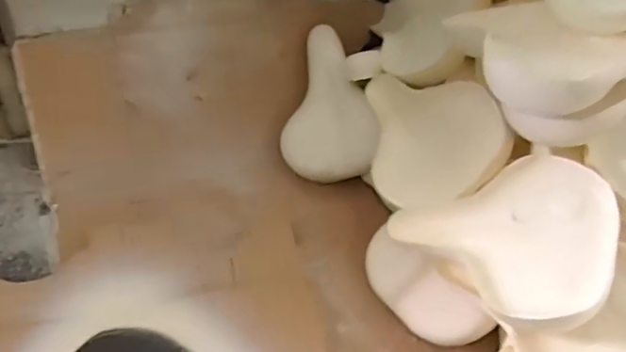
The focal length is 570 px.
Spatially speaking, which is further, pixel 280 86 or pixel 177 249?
pixel 280 86

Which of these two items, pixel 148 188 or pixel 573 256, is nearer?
pixel 573 256

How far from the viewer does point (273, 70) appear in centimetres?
98.6

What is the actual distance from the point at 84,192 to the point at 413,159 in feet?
1.62

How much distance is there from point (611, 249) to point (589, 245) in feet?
0.07

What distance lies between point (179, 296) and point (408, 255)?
310mm

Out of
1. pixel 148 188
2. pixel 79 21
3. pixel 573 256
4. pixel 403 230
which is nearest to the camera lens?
pixel 573 256

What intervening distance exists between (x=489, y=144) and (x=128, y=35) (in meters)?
0.54

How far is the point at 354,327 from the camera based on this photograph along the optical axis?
76.3cm

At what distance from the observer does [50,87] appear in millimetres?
819

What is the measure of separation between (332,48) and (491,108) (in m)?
0.31

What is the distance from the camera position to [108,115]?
0.88m

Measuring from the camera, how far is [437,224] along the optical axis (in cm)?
71.5

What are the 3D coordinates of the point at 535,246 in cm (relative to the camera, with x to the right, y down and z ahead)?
(24.7, 7.8, 63.6)

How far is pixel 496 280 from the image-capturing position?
2.132 feet

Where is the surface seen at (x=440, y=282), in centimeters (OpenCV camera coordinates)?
(15.8, 13.3, 71.1)

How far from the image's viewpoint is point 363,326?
0.77m

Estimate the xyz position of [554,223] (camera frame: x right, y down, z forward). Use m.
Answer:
(0.266, 0.052, 0.631)

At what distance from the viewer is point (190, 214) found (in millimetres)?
866

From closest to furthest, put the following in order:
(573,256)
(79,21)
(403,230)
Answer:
(573,256)
(403,230)
(79,21)

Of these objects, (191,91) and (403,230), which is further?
(191,91)

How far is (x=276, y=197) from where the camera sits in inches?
36.87

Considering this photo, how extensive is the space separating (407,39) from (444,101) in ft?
0.43
